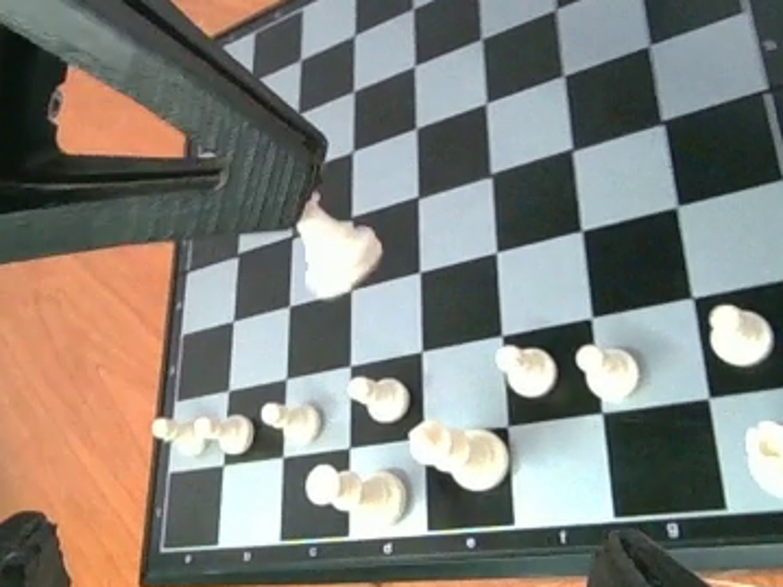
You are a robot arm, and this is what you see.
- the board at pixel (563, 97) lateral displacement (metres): 0.084 right
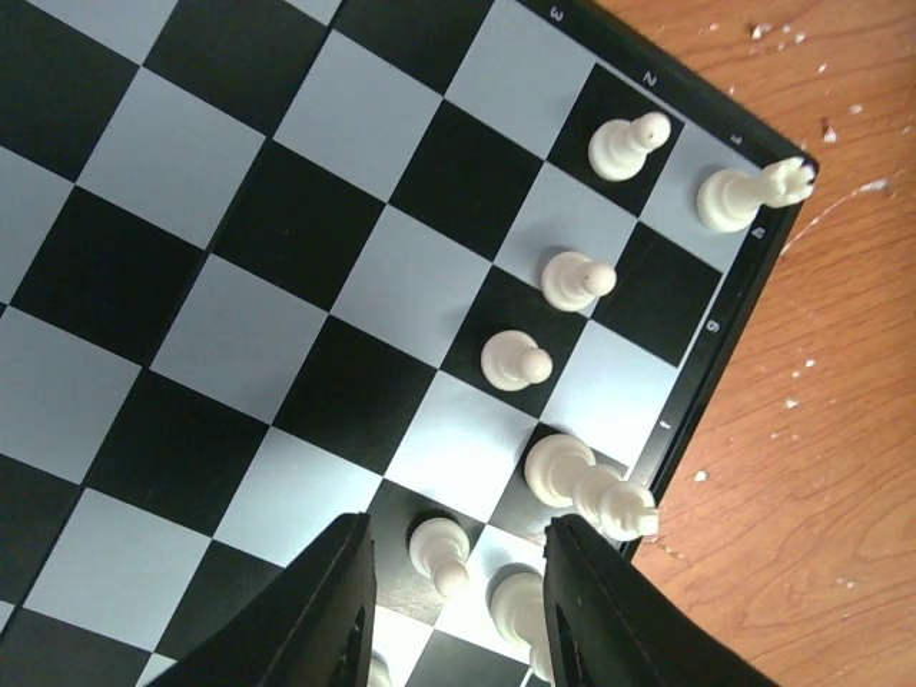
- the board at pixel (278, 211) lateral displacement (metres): 0.045 left
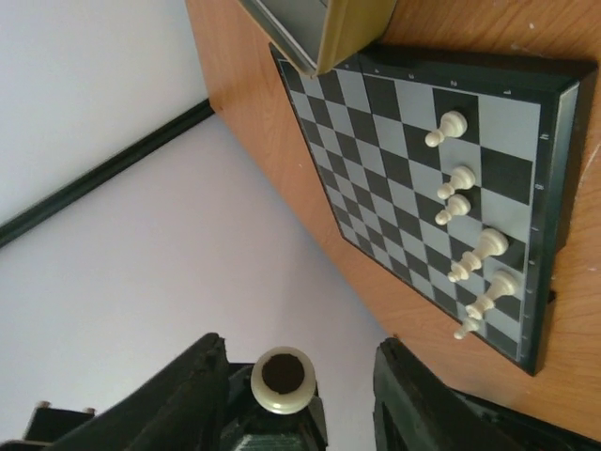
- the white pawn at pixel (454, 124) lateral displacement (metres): 0.085 right
